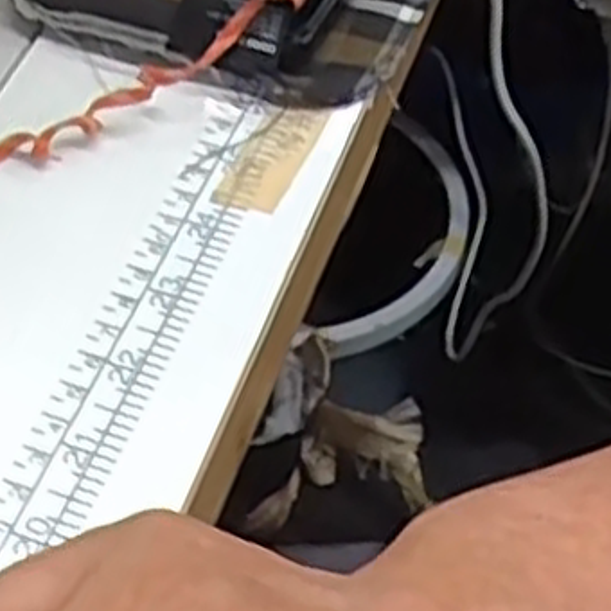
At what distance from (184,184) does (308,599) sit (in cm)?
16.1

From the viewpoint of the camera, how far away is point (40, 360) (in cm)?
30.4

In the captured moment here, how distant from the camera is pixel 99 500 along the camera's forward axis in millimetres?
281

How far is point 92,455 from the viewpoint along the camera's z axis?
288 mm

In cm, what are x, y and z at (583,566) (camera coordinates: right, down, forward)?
(5.4, 5.1, 24.1)

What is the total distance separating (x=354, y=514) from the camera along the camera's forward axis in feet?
1.614

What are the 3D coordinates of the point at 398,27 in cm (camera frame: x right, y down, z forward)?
(2.8, -8.6, 37.8)

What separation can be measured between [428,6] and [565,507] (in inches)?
7.53

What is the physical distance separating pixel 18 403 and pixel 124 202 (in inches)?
2.76

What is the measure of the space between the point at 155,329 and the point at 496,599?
0.119 m

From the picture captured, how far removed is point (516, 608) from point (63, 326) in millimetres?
139

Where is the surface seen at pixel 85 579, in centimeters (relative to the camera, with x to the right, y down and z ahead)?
(-3.7, 4.5, 20.0)

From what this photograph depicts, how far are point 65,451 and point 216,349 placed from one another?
0.047m

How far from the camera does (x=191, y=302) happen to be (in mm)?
317

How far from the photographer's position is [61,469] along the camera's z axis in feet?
0.936

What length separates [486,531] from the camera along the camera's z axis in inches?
9.75

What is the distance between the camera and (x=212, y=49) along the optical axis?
0.355 metres

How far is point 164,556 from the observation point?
0.663ft
